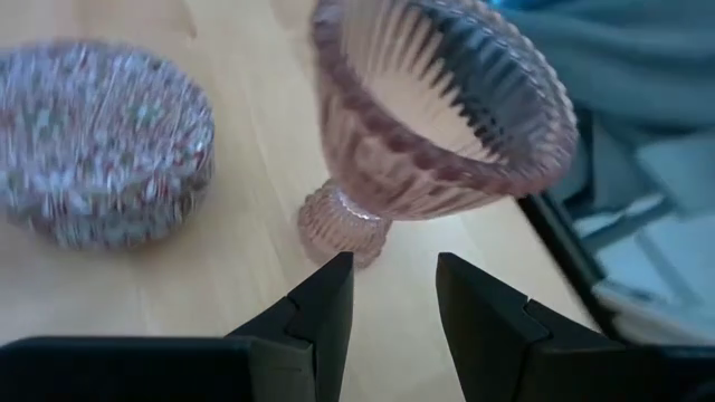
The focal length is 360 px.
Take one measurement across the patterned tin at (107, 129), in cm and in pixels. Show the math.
Real size ≈ 6.4 cm
Edges: (107, 42), (107, 249)
Size in the image = 249 - 42 = 207 px
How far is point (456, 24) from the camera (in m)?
0.103
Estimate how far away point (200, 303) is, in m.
0.121
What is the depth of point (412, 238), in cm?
16.6
